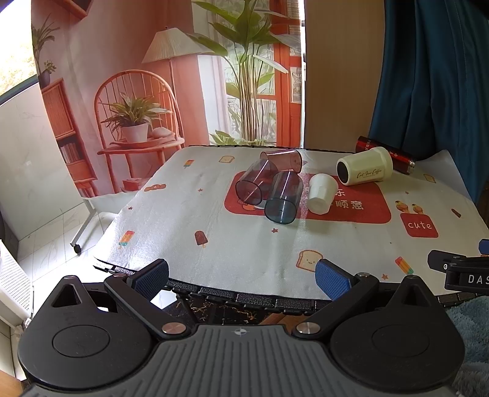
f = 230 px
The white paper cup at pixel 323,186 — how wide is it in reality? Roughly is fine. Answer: 0.05 m
